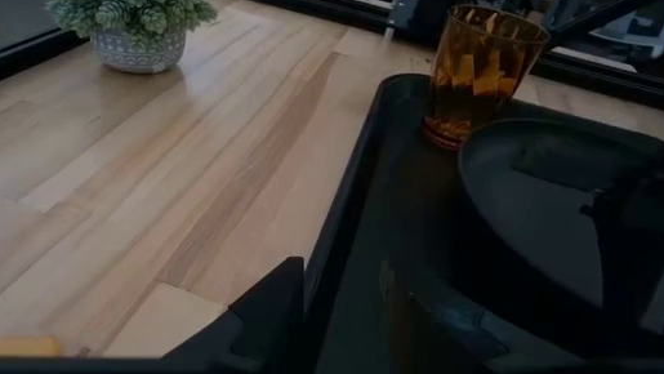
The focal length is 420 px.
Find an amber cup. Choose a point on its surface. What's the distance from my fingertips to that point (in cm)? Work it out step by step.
Where the fingertips would meet: pixel (348, 281), depth: about 11.0 cm
Amber cup: pixel (481, 56), depth: about 34.3 cm
Forward = object depth - fingertip depth = 34.3 - 11.0 = 23.3 cm
Right of the fingertips: about 13.2 cm
Down from the fingertips: about -14.5 cm
Straight-line distance = sqrt(forward^2 + right^2 + down^2) = sqrt(23.3^2 + 13.2^2 + (-14.5)^2) = 30.5 cm
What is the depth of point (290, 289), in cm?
8.4
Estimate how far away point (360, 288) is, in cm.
26.5
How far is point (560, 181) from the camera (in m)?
0.39
